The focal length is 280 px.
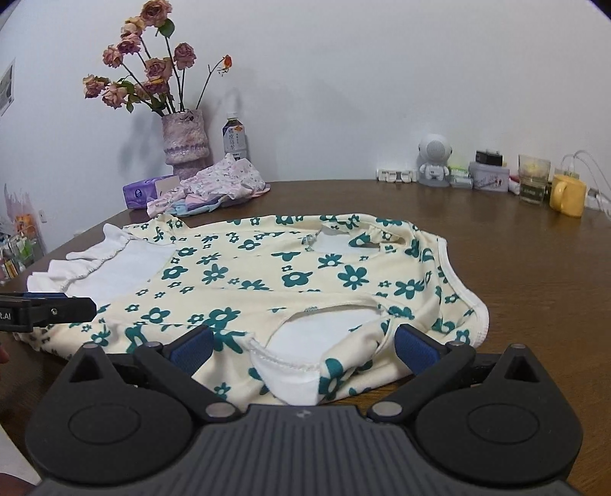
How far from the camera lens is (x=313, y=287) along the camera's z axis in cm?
25.9

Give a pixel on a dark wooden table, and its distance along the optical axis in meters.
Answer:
(516, 260), 0.280 meters

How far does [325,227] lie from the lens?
0.37 metres

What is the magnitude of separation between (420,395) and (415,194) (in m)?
0.58

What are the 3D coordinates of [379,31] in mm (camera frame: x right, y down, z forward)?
(200, -601, 562)

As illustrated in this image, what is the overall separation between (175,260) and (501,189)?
742mm

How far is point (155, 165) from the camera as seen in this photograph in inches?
34.16

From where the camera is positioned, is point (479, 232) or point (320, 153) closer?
point (479, 232)

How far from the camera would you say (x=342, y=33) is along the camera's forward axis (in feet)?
1.93

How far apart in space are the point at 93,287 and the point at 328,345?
0.983ft

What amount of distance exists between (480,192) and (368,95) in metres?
0.38

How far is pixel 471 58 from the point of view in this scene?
0.53 metres

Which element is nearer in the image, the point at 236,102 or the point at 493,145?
the point at 493,145

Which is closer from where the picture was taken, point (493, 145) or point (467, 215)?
point (467, 215)

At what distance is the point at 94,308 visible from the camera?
17.5 centimetres

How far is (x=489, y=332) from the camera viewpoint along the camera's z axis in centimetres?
18.3

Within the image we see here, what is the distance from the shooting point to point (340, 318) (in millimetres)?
214

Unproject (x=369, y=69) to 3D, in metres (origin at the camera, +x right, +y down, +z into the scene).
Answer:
(0.170, -0.495, 0.620)
